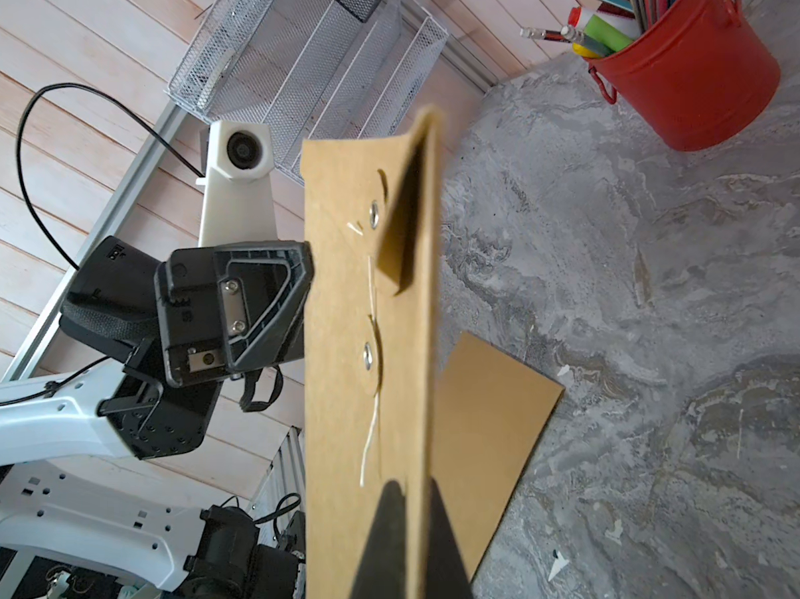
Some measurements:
In the gripper's forward direction, the gap from the tips to the pencil bucket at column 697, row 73 measures 11.2 in.
The side of the gripper that the pencil bucket is on is the right.
To point straight at the pencil bucket, the robot's hand shifts in its camera picture up.
